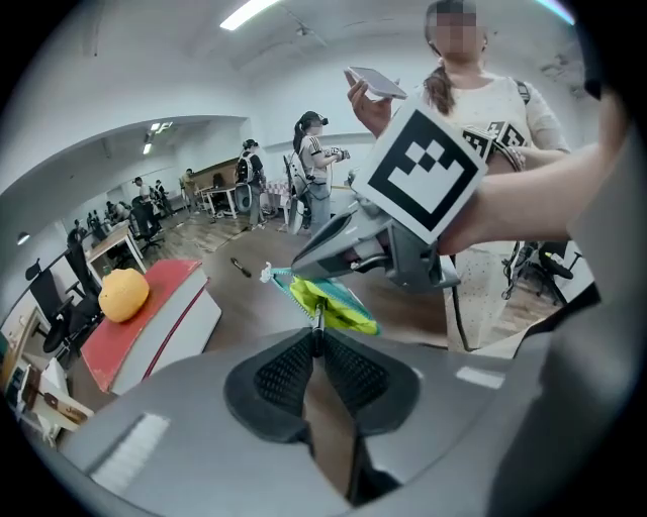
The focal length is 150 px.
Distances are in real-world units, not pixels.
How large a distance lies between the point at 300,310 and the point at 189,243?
3.36 meters

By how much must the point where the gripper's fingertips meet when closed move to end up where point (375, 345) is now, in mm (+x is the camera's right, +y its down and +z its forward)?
(23, -4, -35)

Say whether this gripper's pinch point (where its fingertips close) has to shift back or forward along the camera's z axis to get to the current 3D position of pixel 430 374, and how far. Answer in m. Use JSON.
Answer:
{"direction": "back", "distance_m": 0.066}

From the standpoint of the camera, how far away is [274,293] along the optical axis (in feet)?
1.22

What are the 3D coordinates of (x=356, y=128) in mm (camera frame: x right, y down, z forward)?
(560, -1942, 1873)

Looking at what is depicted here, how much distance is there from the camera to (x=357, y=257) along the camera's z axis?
13.2 centimetres

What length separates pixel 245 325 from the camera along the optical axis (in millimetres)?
294

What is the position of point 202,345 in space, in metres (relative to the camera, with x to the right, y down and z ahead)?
(-0.237, 0.183, 0.238)

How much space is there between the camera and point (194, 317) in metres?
0.23

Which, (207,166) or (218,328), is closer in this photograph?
(218,328)

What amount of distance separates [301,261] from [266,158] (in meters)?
3.55

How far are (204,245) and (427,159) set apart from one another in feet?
10.30

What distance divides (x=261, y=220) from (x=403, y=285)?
3178 millimetres

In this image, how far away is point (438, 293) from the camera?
327 mm

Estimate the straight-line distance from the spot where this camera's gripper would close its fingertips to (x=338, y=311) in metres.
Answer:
0.06

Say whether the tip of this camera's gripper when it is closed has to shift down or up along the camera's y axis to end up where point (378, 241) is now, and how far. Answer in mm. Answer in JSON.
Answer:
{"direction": "up", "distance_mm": 65}

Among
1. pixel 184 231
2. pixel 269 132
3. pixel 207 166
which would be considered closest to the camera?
pixel 269 132

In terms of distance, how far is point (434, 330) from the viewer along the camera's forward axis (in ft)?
0.82

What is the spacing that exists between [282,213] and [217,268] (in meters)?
2.98

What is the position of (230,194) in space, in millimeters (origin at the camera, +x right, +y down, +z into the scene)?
(-2141, -1508, 3241)

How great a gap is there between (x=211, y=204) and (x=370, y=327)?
5.03m

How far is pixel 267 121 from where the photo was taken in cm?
229.3

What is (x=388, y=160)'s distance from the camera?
0.230 ft

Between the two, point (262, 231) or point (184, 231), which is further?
point (184, 231)

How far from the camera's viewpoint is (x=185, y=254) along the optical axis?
2.13 metres

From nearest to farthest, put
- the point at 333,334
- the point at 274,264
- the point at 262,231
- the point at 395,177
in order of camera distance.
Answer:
1. the point at 395,177
2. the point at 333,334
3. the point at 274,264
4. the point at 262,231
